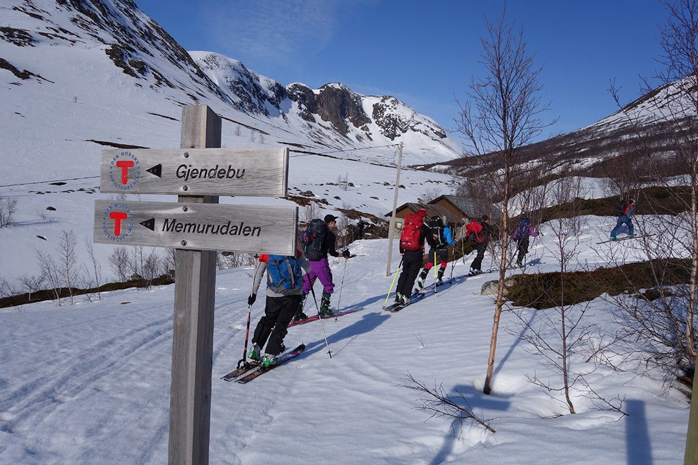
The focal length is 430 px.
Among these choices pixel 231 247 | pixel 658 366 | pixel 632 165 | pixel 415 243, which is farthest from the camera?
pixel 415 243

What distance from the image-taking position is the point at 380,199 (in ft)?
181

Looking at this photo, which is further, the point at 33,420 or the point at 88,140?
the point at 88,140

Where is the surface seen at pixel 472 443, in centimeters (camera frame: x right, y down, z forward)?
(103, 177, 361)

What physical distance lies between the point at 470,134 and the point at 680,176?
2.05 meters

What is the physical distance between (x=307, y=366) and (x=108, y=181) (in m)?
4.11

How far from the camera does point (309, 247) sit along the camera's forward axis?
8156 millimetres

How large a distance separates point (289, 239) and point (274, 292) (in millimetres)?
3670

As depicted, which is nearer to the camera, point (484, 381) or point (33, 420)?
point (33, 420)

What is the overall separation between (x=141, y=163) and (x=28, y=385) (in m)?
3.69

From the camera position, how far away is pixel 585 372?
4676 mm

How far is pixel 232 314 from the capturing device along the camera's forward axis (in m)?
8.72

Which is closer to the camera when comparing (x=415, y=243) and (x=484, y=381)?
(x=484, y=381)

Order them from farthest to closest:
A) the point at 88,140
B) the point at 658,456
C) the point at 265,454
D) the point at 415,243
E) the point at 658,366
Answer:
the point at 88,140 → the point at 415,243 → the point at 658,366 → the point at 265,454 → the point at 658,456

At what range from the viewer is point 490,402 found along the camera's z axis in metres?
4.39

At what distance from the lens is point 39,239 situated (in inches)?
964

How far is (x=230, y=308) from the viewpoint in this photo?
933cm

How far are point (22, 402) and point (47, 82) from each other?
9574 centimetres

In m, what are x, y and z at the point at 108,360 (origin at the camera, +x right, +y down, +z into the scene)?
(-3.12, 1.66, 5.60)

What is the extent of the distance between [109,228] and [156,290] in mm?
10774

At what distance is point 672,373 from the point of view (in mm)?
4262

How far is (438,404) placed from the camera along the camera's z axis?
4.20 meters

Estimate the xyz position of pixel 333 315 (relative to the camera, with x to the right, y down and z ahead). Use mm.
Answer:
(-319, 1746, 9070)
